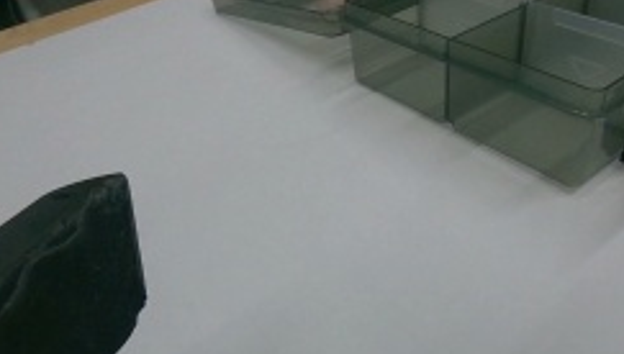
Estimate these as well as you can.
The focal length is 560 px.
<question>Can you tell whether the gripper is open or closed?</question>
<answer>No, only one dark finger is visible</answer>
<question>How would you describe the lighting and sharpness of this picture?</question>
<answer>Dim and somewhat blurry</answer>
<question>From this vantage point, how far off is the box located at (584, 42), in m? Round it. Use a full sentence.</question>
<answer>The camera sees the box located at (584, 42) at a depth of 0.22 m.</answer>
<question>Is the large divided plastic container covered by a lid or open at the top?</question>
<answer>The container is open at the top.</answer>
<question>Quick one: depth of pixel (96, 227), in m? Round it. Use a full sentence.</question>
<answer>The depth at pixel (96, 227) is 0.08 m.</answer>
